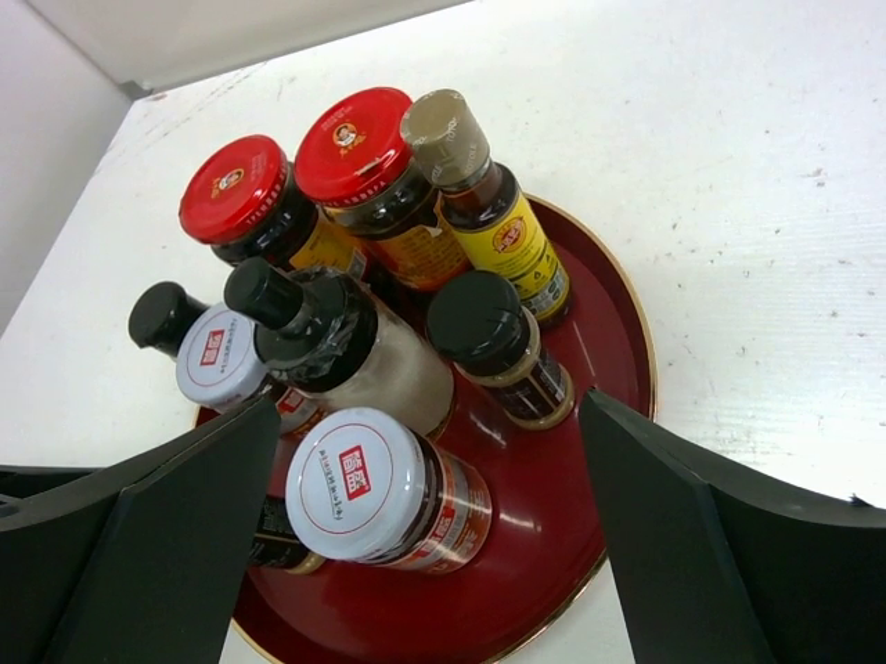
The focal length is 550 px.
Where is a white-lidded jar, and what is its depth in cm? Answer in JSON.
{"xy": [377, 497], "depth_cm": 21.2}
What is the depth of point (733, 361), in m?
0.272
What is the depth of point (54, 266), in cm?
62.5
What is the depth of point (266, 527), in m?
0.278
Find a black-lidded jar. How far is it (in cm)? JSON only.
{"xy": [481, 328], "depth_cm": 21.2}
